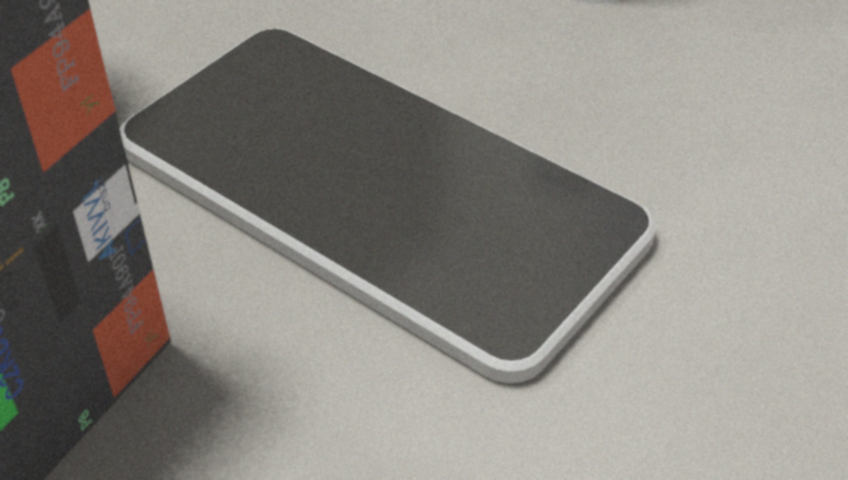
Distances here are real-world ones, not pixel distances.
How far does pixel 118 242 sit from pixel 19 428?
48 mm

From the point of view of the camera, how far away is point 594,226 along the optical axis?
13.13 inches

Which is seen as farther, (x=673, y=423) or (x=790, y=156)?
(x=790, y=156)

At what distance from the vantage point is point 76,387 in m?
0.28

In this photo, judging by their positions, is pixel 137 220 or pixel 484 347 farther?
pixel 484 347

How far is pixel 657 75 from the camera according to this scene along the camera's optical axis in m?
0.40

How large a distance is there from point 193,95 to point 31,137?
0.461ft

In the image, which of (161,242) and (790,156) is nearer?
(161,242)

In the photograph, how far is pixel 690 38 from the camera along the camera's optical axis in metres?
0.41

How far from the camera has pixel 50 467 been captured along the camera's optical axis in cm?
28.5

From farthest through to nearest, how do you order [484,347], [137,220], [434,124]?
[434,124]
[484,347]
[137,220]

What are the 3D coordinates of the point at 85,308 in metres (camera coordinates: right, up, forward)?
(-0.079, -0.016, 0.274)

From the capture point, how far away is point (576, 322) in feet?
1.02

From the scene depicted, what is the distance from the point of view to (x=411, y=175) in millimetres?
348

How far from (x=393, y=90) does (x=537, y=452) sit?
0.14 metres

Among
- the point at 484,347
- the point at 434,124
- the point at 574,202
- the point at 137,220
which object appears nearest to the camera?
the point at 137,220

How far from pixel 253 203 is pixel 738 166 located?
148 mm

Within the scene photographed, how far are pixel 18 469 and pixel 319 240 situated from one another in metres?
0.10

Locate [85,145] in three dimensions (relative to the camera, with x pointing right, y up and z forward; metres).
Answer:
(-0.072, 0.020, 0.252)

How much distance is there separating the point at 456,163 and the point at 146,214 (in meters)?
0.09

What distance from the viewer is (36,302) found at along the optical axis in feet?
0.84

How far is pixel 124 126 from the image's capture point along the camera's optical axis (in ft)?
1.19

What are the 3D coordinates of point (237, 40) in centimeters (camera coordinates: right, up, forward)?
(-6.5, 6.9, 40.8)
